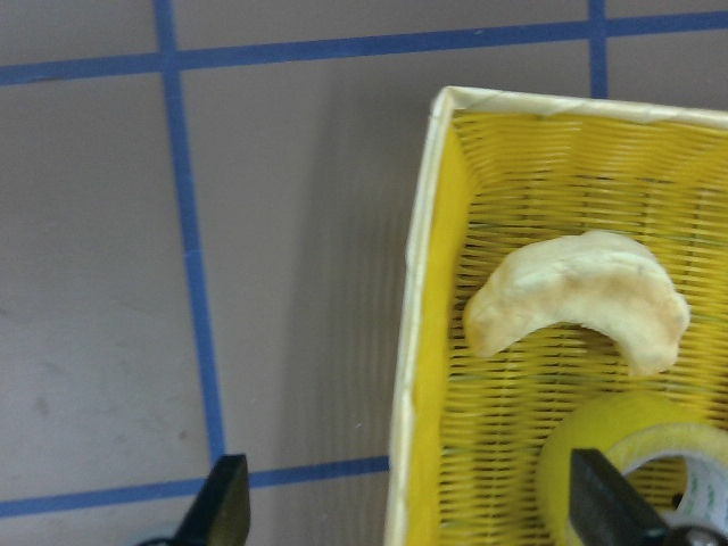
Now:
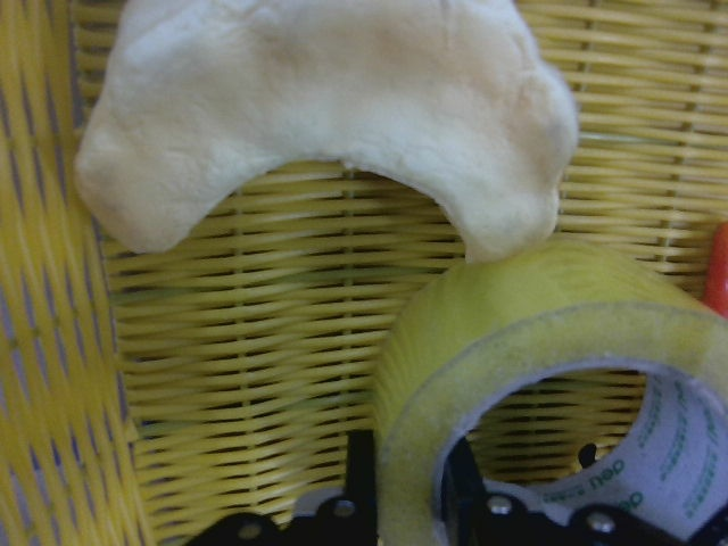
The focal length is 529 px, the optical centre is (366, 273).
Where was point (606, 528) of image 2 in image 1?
on the gripper
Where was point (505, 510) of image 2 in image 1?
on the gripper
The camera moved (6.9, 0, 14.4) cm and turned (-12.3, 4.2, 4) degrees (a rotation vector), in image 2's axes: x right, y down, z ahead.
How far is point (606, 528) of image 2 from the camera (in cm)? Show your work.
In image 1: it moves with the camera, so can't triangulate
Estimated depth ≈ 10.2 cm
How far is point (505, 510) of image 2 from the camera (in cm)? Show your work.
In image 1: it moves with the camera, so can't triangulate
Estimated depth ≈ 11.1 cm
